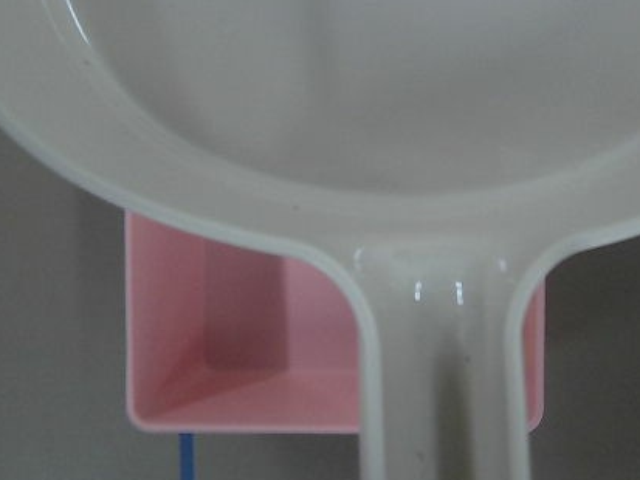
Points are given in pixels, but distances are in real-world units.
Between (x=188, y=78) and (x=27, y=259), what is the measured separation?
1.387ft

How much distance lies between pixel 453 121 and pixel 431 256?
5.5 centimetres

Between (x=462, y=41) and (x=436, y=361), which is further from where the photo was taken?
(x=462, y=41)

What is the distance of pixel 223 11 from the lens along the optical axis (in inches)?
7.32

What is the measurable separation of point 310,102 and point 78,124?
5.5 cm

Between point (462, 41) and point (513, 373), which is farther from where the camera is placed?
point (462, 41)

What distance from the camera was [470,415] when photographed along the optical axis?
0.13 meters

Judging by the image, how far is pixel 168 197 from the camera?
0.477 ft

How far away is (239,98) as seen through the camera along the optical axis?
18.3cm

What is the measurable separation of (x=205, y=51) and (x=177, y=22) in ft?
0.03

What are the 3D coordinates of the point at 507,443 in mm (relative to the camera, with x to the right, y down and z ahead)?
(33, 36, 126)

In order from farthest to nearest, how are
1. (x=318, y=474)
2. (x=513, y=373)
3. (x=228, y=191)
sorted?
(x=318, y=474) → (x=228, y=191) → (x=513, y=373)

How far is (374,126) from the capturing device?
0.18 m

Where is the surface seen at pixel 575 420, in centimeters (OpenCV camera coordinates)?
(17.8, 12.7, 49.3)

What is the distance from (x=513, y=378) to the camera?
0.418ft

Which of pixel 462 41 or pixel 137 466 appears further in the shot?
pixel 137 466

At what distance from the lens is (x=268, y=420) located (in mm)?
432

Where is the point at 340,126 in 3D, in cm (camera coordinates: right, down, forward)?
(0.5, -2.9, 18.1)

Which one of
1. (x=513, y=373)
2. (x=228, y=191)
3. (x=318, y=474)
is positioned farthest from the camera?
(x=318, y=474)

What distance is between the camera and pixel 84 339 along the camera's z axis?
556 mm

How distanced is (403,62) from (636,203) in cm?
6.9

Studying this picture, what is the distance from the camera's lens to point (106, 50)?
182 millimetres
